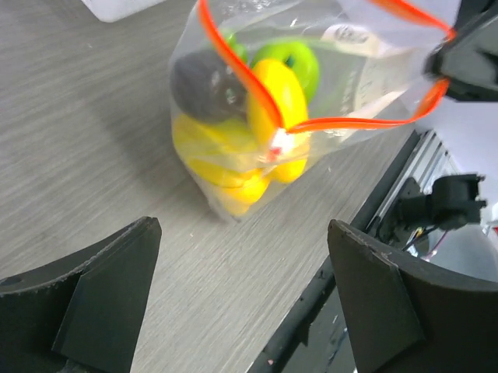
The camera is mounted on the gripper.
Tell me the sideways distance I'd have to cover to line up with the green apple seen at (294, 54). 1.6 inches right.
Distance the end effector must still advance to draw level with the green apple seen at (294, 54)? 5.9 inches.
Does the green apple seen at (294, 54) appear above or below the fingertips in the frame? Above.
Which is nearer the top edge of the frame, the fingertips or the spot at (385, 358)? The fingertips.
